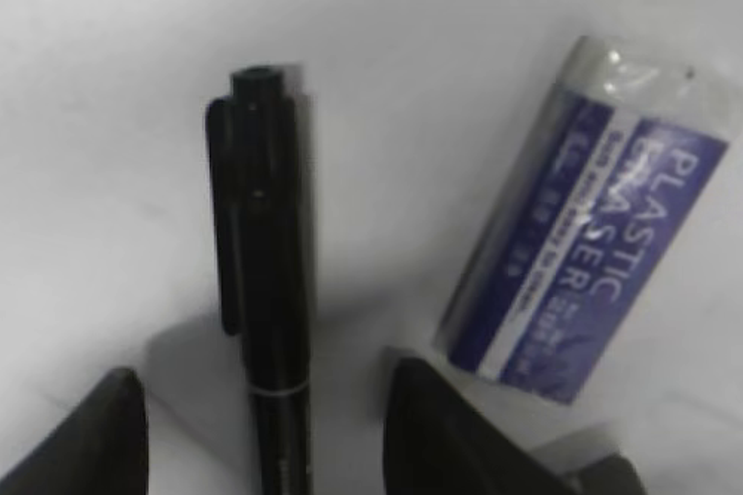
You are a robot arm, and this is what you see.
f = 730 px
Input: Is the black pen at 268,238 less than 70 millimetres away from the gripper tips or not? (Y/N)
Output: Y
